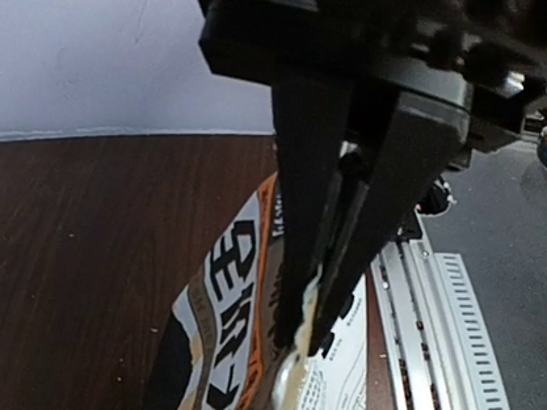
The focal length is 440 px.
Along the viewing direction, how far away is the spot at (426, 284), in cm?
51.3 cm

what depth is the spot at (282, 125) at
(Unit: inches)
4.3 in

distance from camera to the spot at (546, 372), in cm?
41.8 cm

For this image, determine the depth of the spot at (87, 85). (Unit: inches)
28.7 in

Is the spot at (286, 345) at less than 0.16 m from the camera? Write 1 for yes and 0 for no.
1

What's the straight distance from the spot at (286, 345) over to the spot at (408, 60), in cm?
8.3 cm

